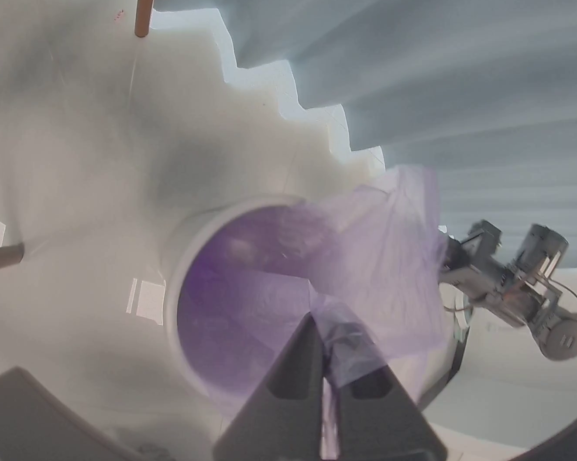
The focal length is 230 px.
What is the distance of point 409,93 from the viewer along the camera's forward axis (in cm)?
39.8

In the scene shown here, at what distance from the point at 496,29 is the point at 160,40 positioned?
56.0 cm

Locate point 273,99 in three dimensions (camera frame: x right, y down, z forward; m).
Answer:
(-0.041, -0.297, 0.468)

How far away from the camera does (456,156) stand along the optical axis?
1.628 feet

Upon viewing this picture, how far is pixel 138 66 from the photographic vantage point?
30.4 centimetres

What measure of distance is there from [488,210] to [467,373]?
176.4 cm

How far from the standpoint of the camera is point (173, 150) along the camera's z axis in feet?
1.206

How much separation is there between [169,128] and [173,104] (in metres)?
0.045

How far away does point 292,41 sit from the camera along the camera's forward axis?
1.115 feet

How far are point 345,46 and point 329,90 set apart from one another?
9.6 centimetres

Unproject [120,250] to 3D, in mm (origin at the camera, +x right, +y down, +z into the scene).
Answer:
(-273, 40, 333)

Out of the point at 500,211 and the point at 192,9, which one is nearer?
the point at 192,9

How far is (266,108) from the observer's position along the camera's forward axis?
0.460 meters

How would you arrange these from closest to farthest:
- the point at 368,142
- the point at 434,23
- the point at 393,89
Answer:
the point at 434,23, the point at 393,89, the point at 368,142

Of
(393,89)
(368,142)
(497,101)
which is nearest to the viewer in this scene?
(497,101)

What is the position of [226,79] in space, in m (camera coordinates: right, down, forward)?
(-0.137, -0.302, 0.400)

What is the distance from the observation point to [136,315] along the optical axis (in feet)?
1.146

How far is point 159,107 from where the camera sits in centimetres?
34.1

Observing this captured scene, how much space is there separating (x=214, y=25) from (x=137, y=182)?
361mm

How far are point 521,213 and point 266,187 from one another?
0.960 metres

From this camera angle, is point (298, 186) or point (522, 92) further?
point (298, 186)

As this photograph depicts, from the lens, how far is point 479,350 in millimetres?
1466

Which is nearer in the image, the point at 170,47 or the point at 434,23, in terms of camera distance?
the point at 434,23
